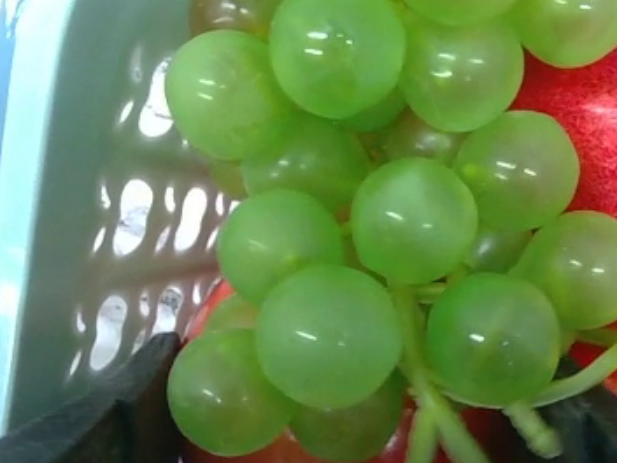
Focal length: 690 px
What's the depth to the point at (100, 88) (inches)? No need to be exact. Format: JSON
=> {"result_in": 4}
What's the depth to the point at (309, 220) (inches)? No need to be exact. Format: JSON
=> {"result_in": 4}
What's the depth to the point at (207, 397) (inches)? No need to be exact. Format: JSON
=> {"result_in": 4}
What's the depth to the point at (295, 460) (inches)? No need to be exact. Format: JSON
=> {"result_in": 5}
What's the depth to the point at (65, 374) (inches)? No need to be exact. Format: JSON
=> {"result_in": 5}
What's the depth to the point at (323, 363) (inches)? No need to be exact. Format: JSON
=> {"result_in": 4}
